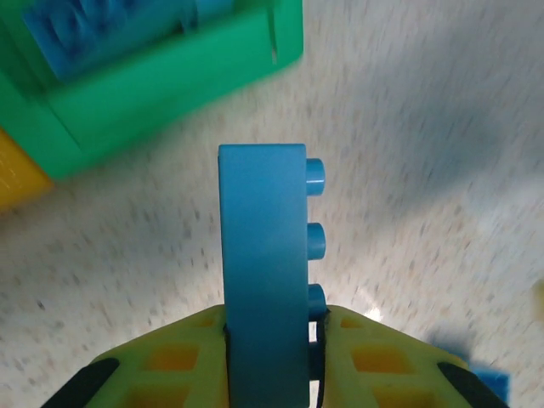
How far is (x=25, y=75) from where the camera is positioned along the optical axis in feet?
0.397

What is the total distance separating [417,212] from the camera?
0.195m

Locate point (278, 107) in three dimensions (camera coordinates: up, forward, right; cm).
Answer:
(5.3, 18.1, 0.4)

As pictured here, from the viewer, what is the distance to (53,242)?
0.151 meters

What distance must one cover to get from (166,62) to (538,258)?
0.810 ft

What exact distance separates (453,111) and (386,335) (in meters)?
0.184

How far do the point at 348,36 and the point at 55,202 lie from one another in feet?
0.597

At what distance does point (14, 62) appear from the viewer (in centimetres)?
11.7

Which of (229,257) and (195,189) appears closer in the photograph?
(229,257)

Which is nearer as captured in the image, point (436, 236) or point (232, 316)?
point (232, 316)

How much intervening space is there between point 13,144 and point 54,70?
1.81 inches

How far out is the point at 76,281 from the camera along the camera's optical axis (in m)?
0.152

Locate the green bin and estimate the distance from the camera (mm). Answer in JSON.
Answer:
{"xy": [170, 85], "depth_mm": 130}

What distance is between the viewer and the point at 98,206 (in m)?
0.157

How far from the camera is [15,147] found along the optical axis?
112mm

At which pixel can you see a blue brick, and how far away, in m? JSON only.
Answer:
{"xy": [263, 246], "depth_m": 0.077}

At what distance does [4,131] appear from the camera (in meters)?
0.107

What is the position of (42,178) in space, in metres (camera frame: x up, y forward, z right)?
(0.010, 0.123, -0.086)

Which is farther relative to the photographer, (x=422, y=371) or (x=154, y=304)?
(x=154, y=304)
